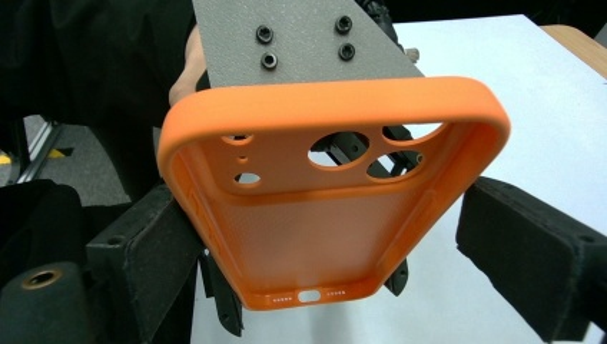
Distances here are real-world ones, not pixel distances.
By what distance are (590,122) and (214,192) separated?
1.449 feet

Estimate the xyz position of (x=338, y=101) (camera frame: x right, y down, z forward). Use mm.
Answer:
(6, -12, 53)

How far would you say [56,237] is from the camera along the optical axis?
0.263 metres

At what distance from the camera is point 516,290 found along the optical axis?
73 millimetres

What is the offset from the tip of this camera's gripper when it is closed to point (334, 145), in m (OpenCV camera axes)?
(0.005, -0.018, 0.030)

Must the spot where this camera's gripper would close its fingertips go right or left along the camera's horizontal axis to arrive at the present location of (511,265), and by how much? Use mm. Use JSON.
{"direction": "right", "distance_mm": 41}

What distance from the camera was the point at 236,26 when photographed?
0.280ft

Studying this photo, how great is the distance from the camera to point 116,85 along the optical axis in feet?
0.752

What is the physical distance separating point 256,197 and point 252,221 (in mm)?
12

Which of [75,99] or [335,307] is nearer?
[335,307]

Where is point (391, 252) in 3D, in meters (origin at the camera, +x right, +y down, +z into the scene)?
(0.038, 0.035, 0.134)

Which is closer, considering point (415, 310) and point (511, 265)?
point (511, 265)

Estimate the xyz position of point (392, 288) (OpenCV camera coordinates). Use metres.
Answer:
(0.045, 0.059, 0.157)

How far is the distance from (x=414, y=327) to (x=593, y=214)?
20.0 centimetres

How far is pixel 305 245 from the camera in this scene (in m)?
0.124

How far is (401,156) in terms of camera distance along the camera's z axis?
0.493 ft

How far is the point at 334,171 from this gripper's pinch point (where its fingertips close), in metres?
0.028

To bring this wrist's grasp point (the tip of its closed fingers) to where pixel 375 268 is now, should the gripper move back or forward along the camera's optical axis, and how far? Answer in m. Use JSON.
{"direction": "forward", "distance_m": 0.042}

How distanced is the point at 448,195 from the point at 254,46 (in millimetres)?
69

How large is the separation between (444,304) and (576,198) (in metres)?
0.174

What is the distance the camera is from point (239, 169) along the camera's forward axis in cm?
7.9

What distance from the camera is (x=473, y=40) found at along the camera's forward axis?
1.531ft

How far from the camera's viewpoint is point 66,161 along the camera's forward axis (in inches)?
45.87

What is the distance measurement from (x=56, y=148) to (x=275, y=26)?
147.7 cm

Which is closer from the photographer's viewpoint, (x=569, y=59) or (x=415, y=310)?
(x=415, y=310)

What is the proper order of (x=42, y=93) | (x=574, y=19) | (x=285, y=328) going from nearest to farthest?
(x=285, y=328) < (x=42, y=93) < (x=574, y=19)

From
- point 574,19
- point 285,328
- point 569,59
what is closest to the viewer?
point 285,328
